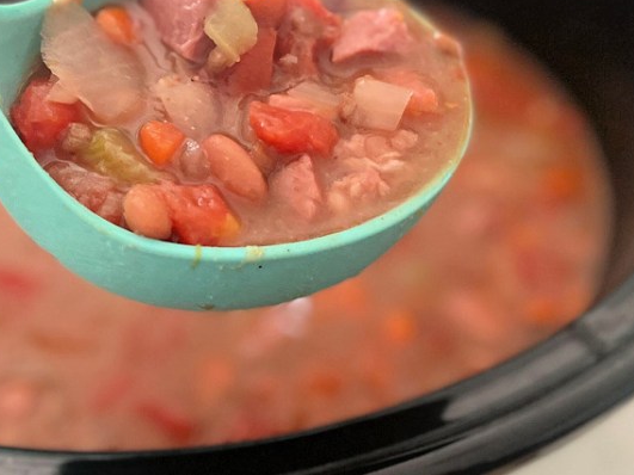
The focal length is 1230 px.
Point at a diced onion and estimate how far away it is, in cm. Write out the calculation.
Position in the image: (91, 62)
Edges: (48, 8), (133, 112)
Apparent span = √((133 − 48)² + (112 − 8)²) = 134 px
Real span ≈ 2.6 cm
Depth = focal length × real span ÷ apparent span = 1230 × 2.6 ÷ 134 = 23.9 cm
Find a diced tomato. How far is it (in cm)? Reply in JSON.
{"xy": [305, 31], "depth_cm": 25.0}
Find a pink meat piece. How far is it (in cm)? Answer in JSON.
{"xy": [179, 6], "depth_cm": 24.6}
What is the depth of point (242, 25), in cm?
23.8
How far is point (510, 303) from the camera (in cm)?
33.5
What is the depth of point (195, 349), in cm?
32.6
